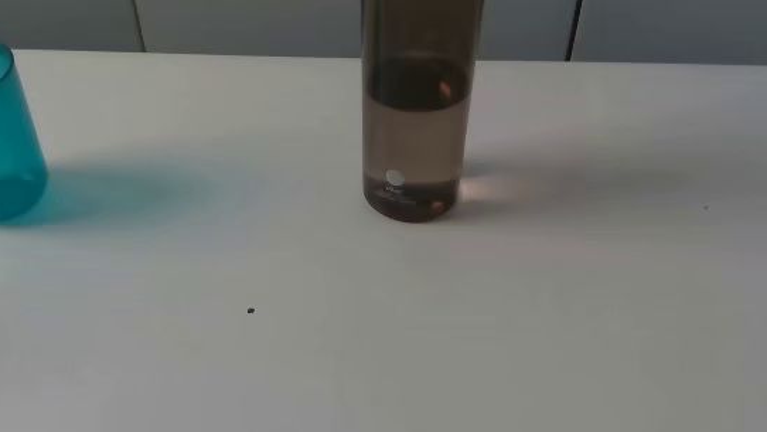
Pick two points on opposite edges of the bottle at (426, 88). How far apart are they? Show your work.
Actual size ≈ 6.1 cm
Edge pixels: (362, 88), (471, 88)
Size in the image = 471 - 362 = 109 px
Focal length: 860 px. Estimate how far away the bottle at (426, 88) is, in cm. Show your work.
Distance from the camera = focal length * actual size / size in the image = 860 * 6.1 / 109 = 48.1 cm
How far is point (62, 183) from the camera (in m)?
0.576
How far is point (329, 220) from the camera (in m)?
0.550
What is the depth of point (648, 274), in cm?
50.8
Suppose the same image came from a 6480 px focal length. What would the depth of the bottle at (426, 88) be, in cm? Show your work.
Distance from the camera = focal length * actual size / size in the image = 6480 * 6.1 / 109 = 362.6 cm
